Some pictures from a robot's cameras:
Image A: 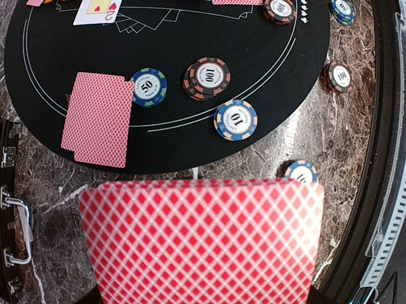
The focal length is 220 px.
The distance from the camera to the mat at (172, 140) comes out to 22.0 centimetres.
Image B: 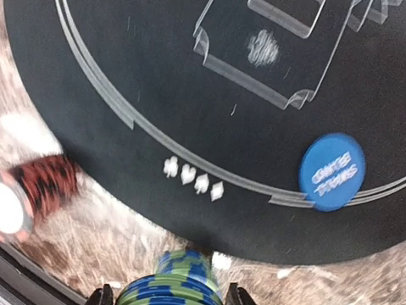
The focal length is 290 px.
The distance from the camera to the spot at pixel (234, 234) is 18.5 centimetres.
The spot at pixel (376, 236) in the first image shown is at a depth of 21.9 centimetres.
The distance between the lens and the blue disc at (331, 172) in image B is 17.9 centimetres.
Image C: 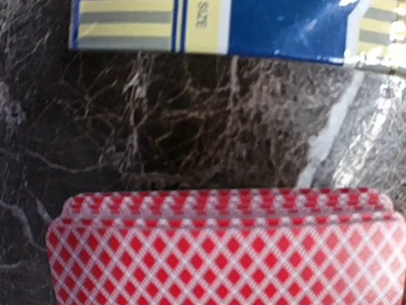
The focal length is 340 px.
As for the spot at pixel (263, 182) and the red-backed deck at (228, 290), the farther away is the spot at pixel (263, 182).
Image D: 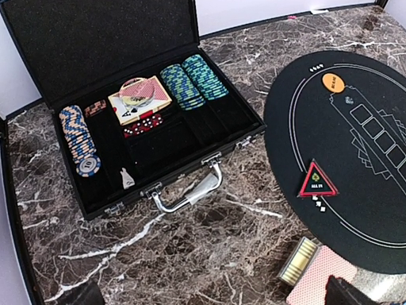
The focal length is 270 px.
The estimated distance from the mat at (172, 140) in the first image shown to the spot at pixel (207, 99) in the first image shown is 5.5 centimetres.
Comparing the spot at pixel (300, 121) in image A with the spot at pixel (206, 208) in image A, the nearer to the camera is the spot at pixel (206, 208) in image A.
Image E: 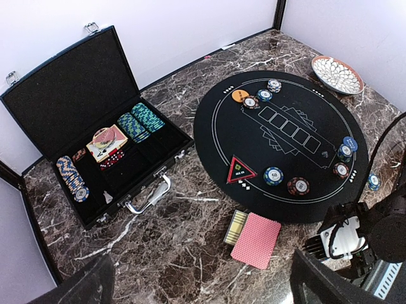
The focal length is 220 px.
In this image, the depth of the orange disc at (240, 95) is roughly 58.2 centimetres.
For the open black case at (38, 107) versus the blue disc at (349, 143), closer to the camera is the open black case.
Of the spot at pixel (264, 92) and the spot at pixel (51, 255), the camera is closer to the spot at pixel (51, 255).
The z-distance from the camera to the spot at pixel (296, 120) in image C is 8.6 centimetres.
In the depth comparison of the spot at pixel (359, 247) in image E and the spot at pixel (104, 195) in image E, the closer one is the spot at pixel (359, 247) in image E.
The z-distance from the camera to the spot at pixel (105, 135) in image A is 20.8 centimetres.
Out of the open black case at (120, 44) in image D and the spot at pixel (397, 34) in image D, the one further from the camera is the spot at pixel (397, 34) in image D.
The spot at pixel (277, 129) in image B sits 17.9 centimetres from the camera.
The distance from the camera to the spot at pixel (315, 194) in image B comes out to 18.0 centimetres.
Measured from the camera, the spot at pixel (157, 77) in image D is 45.5 centimetres away.
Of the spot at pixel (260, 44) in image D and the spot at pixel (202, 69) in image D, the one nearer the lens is the spot at pixel (202, 69) in image D.
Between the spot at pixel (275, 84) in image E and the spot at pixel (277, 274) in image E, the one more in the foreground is the spot at pixel (277, 274) in image E.
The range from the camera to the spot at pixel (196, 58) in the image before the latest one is 45.9 centimetres.
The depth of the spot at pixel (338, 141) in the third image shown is 8.6 centimetres.
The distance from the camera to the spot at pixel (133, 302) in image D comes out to 31.5 centimetres.
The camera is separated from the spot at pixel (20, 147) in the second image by 17.6 centimetres.
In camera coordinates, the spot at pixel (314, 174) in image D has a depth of 39.9 centimetres.
